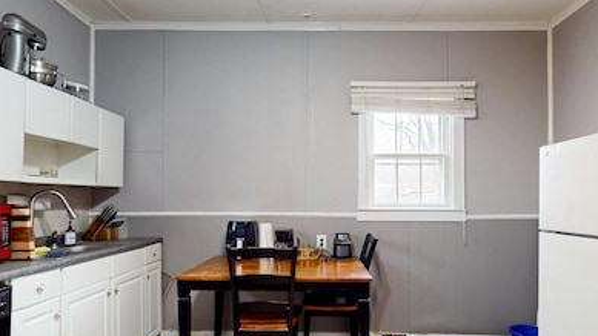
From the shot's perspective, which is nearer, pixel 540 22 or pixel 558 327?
pixel 558 327

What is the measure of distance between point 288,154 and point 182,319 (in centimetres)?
158

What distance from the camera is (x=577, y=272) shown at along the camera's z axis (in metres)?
1.80

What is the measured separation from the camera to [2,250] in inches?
82.2

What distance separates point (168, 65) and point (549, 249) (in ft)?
10.3

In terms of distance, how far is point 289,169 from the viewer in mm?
3402

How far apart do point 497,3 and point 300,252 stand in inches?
96.3

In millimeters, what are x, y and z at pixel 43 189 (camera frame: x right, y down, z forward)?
(-1827, 164, 2932)

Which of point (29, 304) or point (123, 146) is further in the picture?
point (123, 146)

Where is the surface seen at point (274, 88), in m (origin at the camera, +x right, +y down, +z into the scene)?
(-0.20, -0.68, 3.46)

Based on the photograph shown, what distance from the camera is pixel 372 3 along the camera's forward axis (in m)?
3.09

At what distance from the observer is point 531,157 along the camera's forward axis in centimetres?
328

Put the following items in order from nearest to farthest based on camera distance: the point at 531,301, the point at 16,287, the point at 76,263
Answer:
the point at 16,287
the point at 76,263
the point at 531,301

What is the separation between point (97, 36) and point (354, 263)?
9.52 feet

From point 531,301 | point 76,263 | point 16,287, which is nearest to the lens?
point 16,287

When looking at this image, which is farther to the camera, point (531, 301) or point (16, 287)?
point (531, 301)

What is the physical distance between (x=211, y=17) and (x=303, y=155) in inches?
54.3

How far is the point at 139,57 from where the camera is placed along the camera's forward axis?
139 inches

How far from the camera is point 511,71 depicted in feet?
11.0

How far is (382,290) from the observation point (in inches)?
128

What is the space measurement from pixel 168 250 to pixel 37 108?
148 cm

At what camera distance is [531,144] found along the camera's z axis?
329 cm

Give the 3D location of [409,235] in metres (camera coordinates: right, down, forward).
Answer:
(0.94, 0.58, 3.29)
